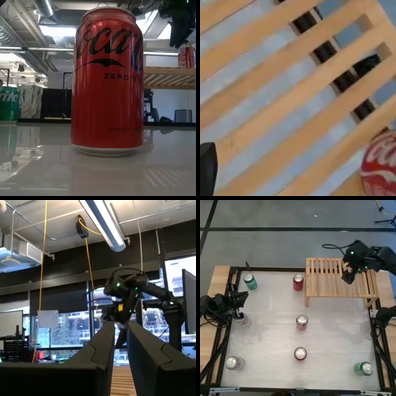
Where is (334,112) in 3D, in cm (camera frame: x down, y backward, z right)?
(1.1, -21.9, 2.7)

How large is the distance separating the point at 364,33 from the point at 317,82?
5.7 centimetres

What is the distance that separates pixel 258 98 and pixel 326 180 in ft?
0.625

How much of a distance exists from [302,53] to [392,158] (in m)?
0.097

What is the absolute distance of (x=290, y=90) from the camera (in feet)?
0.698

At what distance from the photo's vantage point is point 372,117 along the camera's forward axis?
22.8 centimetres

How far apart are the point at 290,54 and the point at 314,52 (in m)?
0.028

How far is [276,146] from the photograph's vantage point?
212 millimetres

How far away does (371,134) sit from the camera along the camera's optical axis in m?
0.226

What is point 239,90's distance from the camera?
0.201 m

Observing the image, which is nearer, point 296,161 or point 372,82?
point 296,161

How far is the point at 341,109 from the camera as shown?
0.221 meters

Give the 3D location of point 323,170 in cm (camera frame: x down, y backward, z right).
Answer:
(5.3, -21.1, 1.9)

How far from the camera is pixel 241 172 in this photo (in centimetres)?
20.1

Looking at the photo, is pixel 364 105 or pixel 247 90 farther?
pixel 364 105

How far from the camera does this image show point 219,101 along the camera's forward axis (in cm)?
19.6

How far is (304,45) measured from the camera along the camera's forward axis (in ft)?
0.714

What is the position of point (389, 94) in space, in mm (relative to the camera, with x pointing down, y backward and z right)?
(-3, -237, 73)

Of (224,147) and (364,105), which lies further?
(364,105)

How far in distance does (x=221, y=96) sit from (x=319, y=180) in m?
0.092

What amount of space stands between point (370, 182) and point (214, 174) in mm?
142
